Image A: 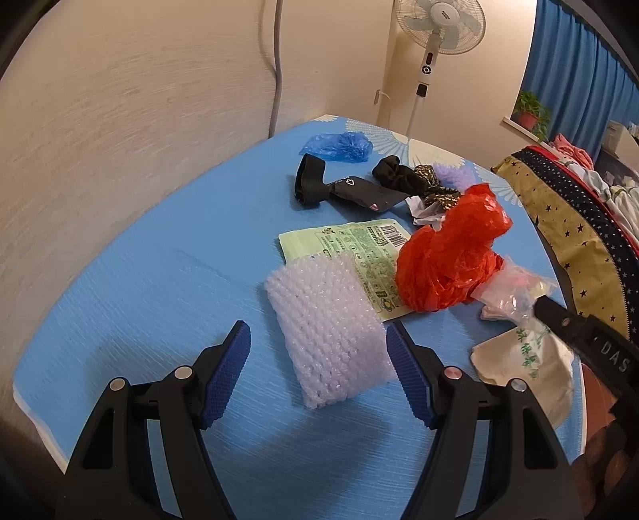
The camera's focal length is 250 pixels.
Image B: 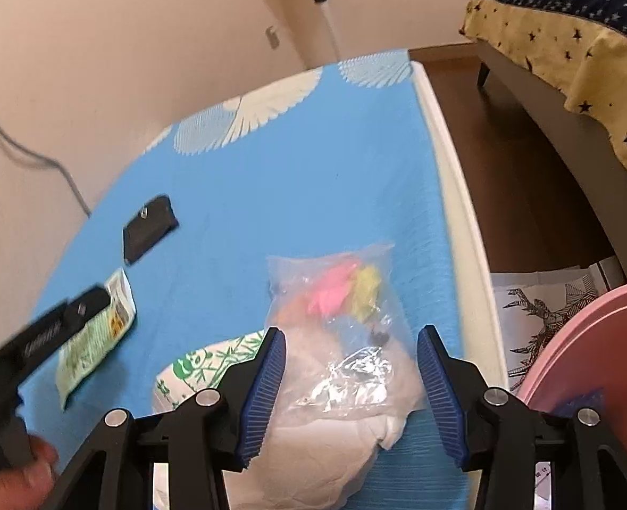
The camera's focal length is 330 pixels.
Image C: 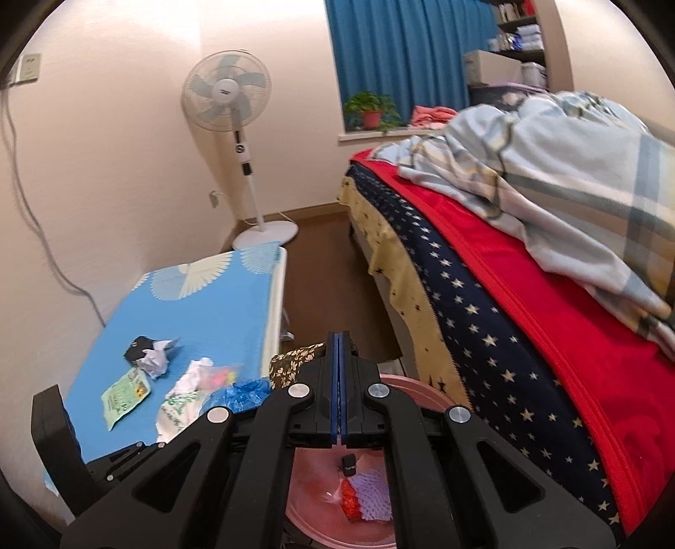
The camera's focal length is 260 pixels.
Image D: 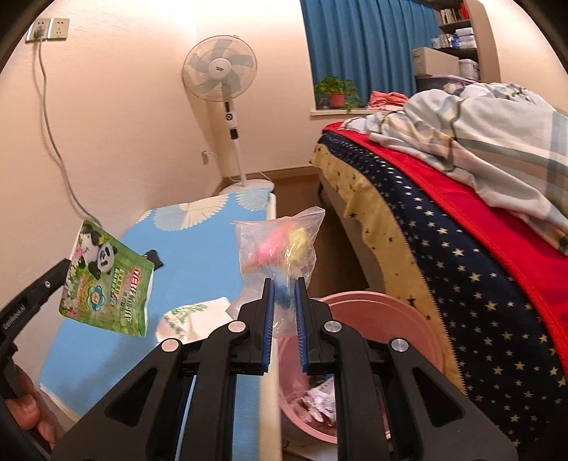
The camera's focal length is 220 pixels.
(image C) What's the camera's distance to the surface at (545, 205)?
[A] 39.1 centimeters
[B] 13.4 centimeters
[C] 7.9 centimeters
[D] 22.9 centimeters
D

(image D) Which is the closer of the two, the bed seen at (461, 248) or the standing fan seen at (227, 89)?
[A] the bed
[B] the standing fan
A

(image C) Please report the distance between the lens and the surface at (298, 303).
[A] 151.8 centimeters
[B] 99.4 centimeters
B

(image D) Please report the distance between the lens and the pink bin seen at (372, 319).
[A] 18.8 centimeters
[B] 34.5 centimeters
B

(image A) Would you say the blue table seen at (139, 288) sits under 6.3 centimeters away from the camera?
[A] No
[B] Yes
A

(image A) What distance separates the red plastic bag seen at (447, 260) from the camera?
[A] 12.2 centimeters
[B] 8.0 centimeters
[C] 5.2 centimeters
A

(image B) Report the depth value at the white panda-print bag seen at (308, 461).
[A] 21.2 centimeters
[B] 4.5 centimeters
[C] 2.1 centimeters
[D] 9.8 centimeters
D

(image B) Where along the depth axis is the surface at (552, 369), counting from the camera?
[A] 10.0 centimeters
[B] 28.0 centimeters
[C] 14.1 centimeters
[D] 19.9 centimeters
C

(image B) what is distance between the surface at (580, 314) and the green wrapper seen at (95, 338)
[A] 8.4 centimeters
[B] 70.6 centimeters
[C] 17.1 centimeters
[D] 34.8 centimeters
D

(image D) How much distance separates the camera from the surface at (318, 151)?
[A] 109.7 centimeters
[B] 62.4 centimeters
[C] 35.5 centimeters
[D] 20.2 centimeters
A

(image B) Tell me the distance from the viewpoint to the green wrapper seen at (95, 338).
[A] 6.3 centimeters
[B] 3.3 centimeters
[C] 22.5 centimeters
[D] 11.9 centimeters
C

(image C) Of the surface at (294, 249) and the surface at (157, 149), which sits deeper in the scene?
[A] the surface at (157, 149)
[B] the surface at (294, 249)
B

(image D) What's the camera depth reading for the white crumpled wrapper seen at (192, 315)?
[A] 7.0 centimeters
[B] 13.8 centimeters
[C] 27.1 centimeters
C

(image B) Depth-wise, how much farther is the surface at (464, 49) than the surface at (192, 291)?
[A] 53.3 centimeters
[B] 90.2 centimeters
B

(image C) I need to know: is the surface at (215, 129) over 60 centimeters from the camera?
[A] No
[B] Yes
B

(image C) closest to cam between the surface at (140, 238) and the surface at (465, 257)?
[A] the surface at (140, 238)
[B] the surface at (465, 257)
B

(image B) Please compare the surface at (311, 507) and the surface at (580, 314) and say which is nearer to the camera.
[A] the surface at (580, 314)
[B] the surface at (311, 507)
B

